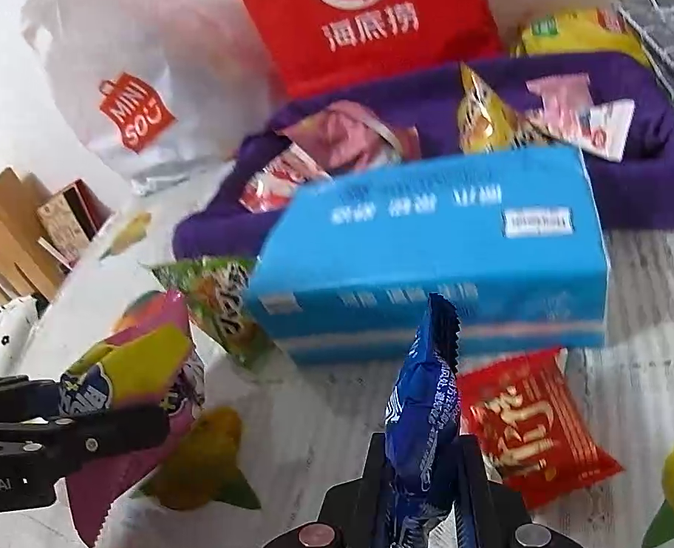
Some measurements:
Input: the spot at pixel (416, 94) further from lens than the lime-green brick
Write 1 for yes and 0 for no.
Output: I can't tell, because I don't see any lime-green brick.
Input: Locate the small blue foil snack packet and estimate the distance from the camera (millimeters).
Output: (423, 413), 95 mm
